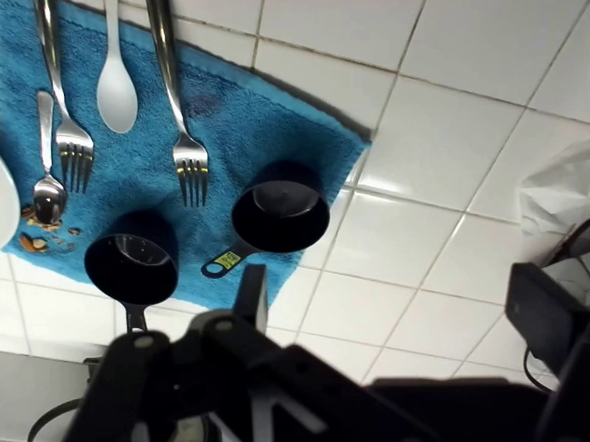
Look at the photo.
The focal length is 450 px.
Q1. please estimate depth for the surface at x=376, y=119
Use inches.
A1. About 14.8in from the camera.

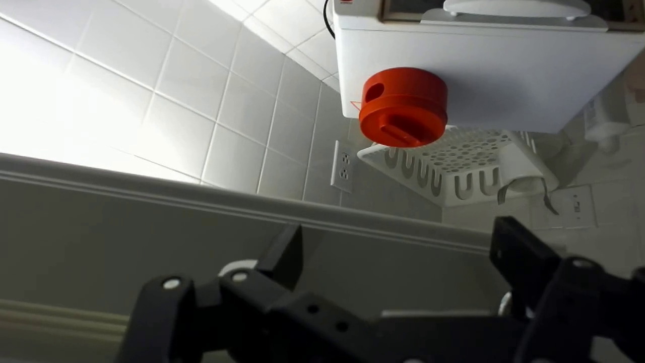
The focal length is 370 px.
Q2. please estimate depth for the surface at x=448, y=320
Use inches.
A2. About 3.7in from the camera.

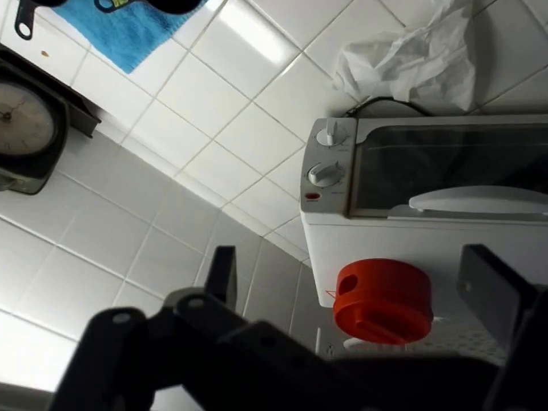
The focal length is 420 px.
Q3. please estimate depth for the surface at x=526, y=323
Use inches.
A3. About 3.9in from the camera.

